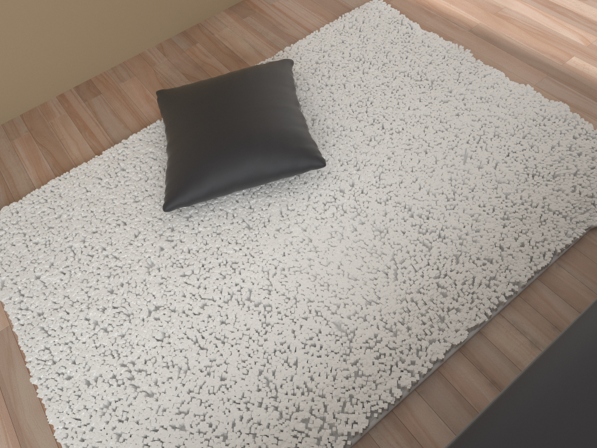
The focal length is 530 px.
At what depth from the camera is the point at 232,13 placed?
2.59 meters

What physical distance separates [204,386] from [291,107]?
3.18ft

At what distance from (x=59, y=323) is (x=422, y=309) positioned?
111 cm

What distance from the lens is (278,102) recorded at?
1.91 meters

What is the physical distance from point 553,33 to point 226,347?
189 cm

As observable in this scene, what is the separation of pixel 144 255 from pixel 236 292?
0.36m

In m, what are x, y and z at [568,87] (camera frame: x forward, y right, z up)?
(2.07, 1.07, 0.54)

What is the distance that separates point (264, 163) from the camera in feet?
5.91

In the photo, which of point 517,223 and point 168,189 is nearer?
point 517,223

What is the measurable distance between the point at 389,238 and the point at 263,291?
438mm

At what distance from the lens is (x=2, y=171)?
2147 millimetres

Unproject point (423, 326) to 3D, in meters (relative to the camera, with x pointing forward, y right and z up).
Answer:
(1.58, 0.36, -0.29)

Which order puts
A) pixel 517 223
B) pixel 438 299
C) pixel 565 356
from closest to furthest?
pixel 565 356 < pixel 438 299 < pixel 517 223

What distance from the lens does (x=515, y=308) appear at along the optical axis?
5.31 feet

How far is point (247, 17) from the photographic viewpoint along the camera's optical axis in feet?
8.37

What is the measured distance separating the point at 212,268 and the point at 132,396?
0.43 metres

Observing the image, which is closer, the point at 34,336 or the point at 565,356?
the point at 565,356

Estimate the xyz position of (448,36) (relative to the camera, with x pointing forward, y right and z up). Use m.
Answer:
(2.31, 0.67, 0.83)

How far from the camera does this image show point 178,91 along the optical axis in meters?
2.06

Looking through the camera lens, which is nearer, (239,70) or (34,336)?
(34,336)

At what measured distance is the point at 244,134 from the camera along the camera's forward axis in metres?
1.82

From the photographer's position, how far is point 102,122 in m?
2.25

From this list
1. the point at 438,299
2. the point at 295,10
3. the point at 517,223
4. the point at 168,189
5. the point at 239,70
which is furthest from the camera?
the point at 295,10
